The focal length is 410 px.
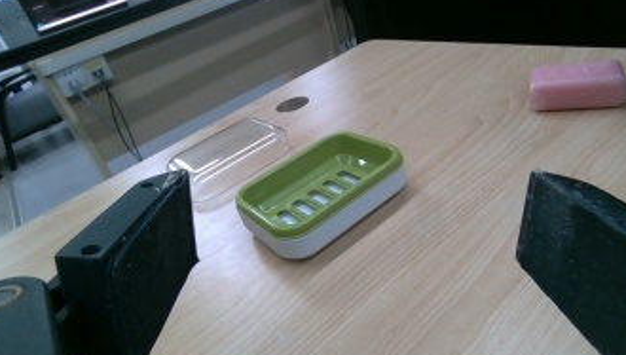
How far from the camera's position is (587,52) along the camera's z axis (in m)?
0.47

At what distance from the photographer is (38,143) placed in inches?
120.36

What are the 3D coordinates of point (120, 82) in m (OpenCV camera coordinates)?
(-0.676, -0.333, 1.451)

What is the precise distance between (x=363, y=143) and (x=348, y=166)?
0.03 m

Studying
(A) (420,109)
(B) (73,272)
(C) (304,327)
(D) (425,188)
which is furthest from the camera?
(A) (420,109)

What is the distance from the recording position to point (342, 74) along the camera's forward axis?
627 millimetres

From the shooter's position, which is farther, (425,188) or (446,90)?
(446,90)

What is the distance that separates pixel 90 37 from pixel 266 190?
1.33 m

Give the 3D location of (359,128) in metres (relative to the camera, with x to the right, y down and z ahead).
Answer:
(0.053, -0.056, 0.473)

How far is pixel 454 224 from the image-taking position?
1.000 feet

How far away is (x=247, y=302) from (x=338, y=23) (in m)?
1.69

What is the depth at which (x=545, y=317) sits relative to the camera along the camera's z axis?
0.23 meters

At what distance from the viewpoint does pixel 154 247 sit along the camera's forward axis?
0.264 feet

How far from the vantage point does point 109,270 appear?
0.217 feet

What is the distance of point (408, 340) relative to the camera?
237mm

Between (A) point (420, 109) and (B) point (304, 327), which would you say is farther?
(A) point (420, 109)

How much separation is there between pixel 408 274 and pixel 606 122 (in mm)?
236

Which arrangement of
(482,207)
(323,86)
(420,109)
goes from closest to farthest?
1. (482,207)
2. (420,109)
3. (323,86)

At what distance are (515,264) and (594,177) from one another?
10.9 cm

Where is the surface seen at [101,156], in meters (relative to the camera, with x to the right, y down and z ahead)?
(-0.774, -0.076, 1.507)

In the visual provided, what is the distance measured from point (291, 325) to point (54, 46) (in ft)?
4.81

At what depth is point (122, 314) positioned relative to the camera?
69 millimetres

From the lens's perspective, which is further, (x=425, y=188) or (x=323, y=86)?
(x=323, y=86)
